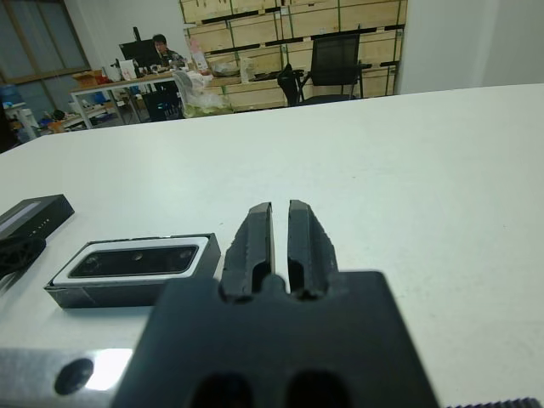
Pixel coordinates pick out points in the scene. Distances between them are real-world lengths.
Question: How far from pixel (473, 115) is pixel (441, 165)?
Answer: Approx. 0.22 meters.

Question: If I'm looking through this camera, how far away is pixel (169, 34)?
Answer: Approx. 3.41 meters.

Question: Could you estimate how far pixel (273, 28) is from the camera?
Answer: Approx. 2.47 meters.

